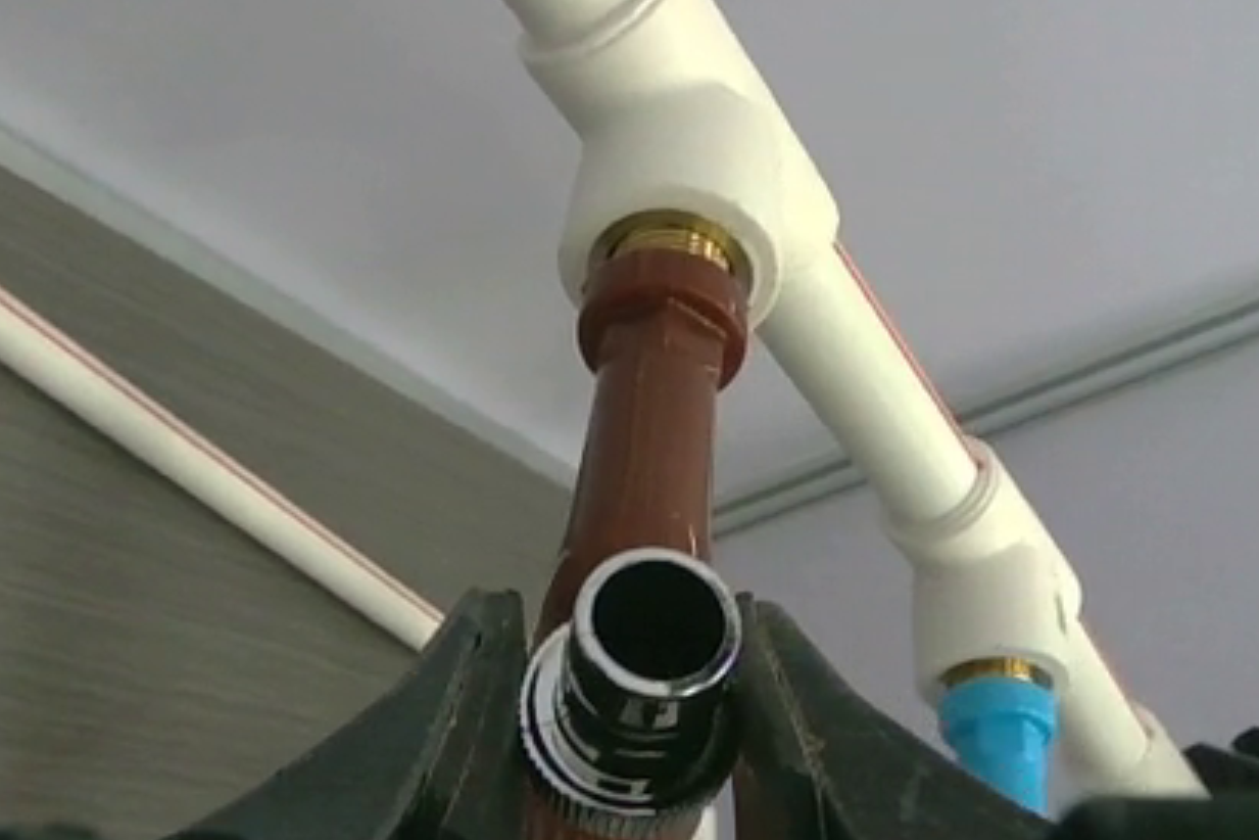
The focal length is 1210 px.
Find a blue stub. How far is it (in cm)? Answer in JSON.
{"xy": [1000, 734], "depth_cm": 28.5}
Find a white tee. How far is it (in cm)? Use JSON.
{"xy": [684, 121], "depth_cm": 20.1}
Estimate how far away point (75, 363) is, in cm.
53.8
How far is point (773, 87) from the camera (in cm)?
63.9
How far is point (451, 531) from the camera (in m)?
0.775
